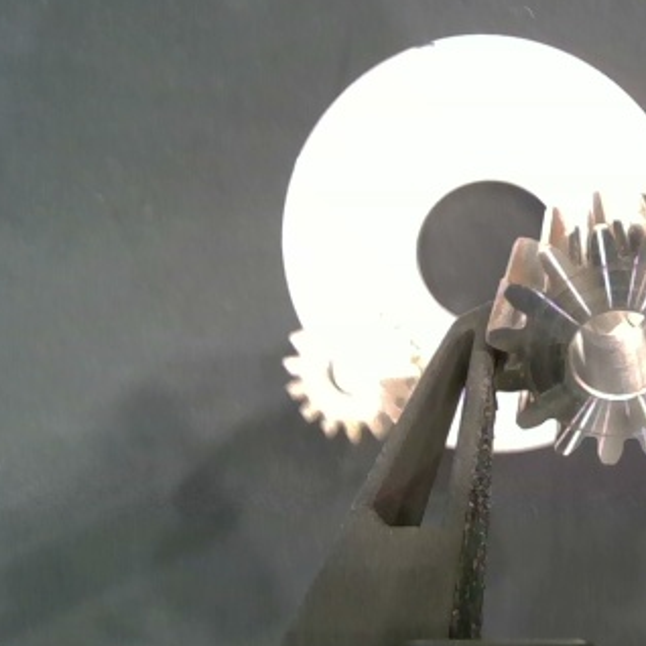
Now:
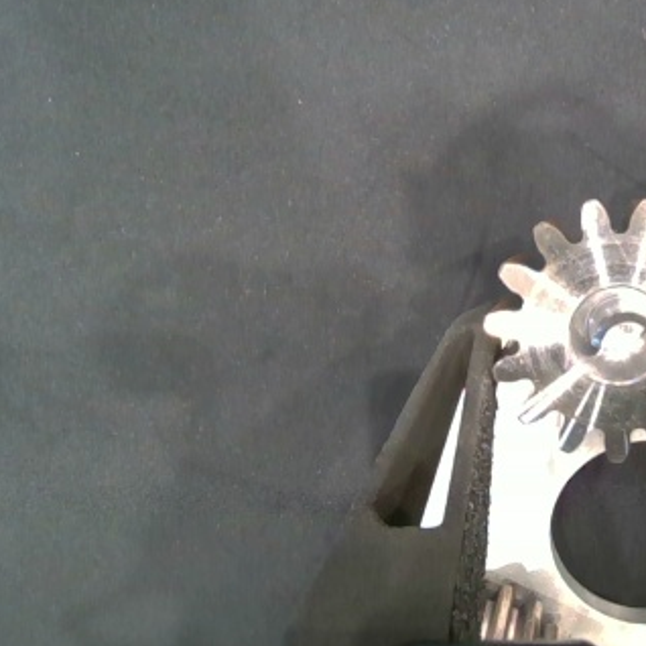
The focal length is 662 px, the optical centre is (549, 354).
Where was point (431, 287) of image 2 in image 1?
[313, 82]
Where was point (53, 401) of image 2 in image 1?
[33, 198]
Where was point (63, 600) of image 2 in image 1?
[47, 365]
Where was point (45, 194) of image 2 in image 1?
[20, 32]
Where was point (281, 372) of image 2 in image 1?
[206, 159]
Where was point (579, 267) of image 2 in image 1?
moved
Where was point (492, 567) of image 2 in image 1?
[374, 294]
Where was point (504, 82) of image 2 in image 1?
out of view
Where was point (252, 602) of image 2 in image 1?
[195, 351]
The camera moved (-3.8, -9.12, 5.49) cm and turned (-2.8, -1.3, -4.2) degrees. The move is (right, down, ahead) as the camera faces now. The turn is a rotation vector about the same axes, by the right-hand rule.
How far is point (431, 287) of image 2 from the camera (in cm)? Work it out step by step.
In image 1: (313, 82)
Lens distortion: small
Corrected for the turn = (313, 82) rotated by (2.8, 1.3, 4.2) degrees = (347, 29)
Shift in y = 29 - 287 = -258 px
Pixels from centre = 29 - 354 = -325 px
Depth = (focal length * move down - pixels from centre * move ahead) / shift = (662 * (-9.12) - (-325) * 5.49) / (-258) = (-6037.44 - (-1784.25)) / (-258) = -4253.19 / (-258) = 16.5 cm
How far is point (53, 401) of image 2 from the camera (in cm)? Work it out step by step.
In image 1: (33, 198)
Lens distortion: too large to triangulate
Estimated depth ≈ 17.4 cm
